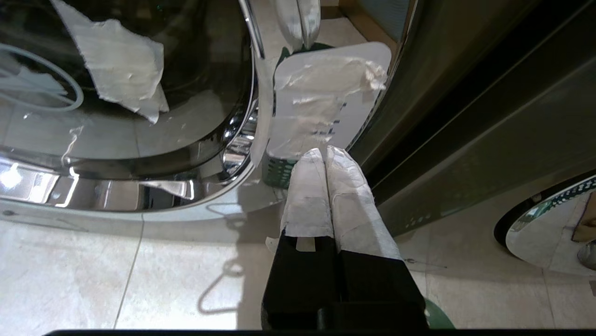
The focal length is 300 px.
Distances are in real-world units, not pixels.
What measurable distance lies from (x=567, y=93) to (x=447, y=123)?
0.264ft

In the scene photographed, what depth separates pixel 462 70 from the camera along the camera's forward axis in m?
0.203

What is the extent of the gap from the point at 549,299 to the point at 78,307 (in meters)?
1.101

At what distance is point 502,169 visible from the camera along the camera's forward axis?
0.813ft

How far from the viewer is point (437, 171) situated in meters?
0.280

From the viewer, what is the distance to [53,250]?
2.081ft

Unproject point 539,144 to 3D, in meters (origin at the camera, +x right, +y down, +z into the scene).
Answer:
(0.169, -0.016, 0.211)

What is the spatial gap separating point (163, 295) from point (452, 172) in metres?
0.618

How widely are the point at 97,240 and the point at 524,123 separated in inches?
30.35

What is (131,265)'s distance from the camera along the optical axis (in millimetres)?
645

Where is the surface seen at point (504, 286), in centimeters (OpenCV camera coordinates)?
(52.5, 30.5, 76.3)

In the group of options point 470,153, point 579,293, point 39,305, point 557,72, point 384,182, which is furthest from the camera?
point 579,293

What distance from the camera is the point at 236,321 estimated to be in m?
0.634

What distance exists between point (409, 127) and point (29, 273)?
0.778m

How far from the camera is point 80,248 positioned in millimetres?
644

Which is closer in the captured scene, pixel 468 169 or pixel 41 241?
pixel 468 169

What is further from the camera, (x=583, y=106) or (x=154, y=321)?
(x=154, y=321)

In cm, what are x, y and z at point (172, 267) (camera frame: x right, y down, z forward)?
(-27.9, 21.9, 65.6)

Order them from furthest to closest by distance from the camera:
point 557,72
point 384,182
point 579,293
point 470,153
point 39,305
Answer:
point 579,293
point 39,305
point 384,182
point 470,153
point 557,72

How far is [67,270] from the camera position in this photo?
0.623 metres

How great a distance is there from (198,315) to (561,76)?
2.249 feet

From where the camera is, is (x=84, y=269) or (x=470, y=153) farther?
(x=84, y=269)

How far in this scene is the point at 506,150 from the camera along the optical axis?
8.91 inches
